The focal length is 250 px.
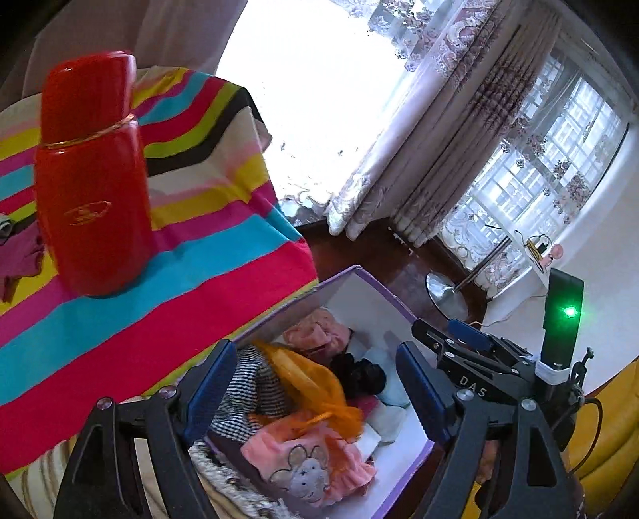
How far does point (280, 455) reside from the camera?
0.559ft

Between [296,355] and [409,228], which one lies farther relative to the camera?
[409,228]

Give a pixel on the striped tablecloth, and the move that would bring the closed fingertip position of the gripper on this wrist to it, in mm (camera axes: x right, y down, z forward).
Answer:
(208, 256), offset (-132, -58, 156)

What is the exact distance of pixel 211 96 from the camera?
336mm

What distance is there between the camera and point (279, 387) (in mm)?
232

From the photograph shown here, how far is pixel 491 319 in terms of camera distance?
1.361 metres

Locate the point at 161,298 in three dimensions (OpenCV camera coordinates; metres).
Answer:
(-0.165, 0.025, 0.228)

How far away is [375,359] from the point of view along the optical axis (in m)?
0.377

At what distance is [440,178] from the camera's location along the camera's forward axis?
1.358 m

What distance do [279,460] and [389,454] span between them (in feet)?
0.582

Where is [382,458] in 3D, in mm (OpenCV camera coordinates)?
(92, 248, 256)

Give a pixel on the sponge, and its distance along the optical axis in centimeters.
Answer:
(312,383), 23.5 centimeters

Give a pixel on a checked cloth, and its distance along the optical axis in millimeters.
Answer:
[252,395], 204 millimeters

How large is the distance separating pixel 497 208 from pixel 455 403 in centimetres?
192.8

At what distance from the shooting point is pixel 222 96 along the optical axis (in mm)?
323

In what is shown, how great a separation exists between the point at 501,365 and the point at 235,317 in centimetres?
25.5

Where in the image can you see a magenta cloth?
(20, 252)

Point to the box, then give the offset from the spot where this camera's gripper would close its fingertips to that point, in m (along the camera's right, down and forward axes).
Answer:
(372, 280), offset (0.086, -0.027, 0.229)

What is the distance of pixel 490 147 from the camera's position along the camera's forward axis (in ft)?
3.369

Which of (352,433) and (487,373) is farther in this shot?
(352,433)

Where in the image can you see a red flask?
[92,176]

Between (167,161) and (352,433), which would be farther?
(167,161)

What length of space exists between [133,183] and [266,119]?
2.313 feet
